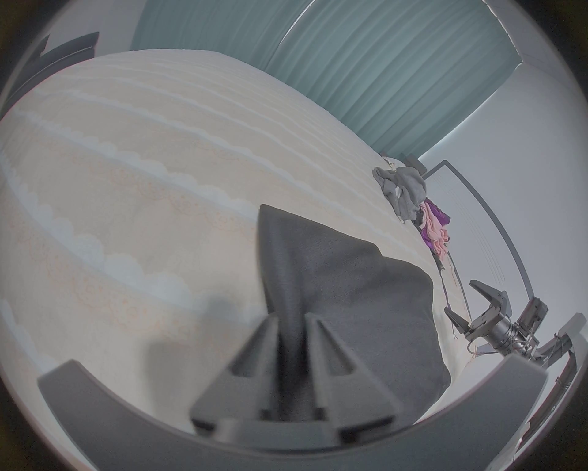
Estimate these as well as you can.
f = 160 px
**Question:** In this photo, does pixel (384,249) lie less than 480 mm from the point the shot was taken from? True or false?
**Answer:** true

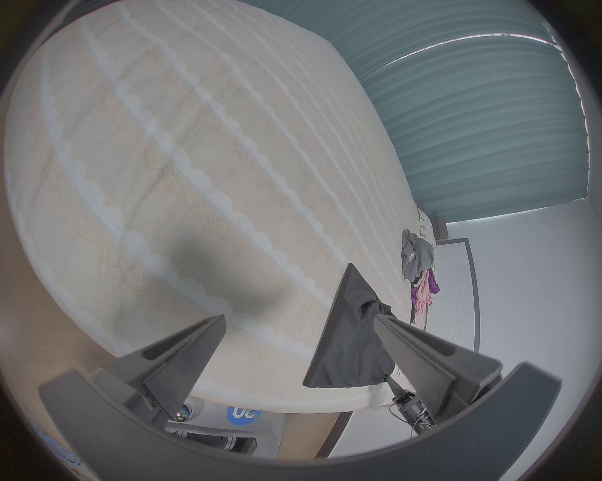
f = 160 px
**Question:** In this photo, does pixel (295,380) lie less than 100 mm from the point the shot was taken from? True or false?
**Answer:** false

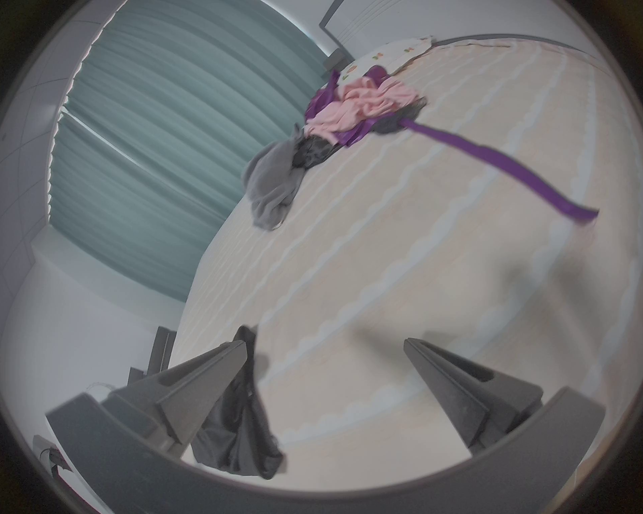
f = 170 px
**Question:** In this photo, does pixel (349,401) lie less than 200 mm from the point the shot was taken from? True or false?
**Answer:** true

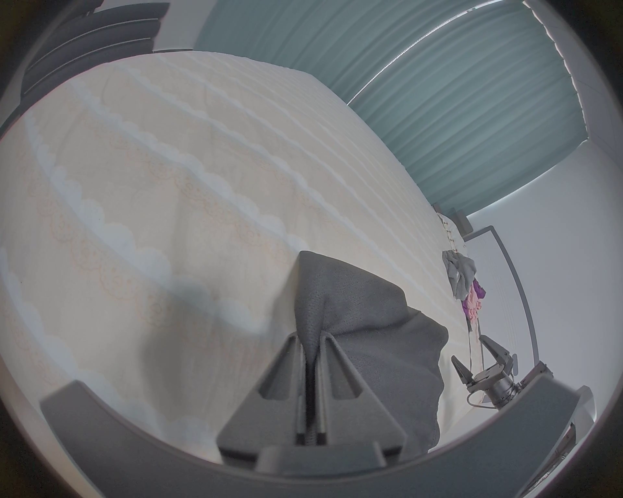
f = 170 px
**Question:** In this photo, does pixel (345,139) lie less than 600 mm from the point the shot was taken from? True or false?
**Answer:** true

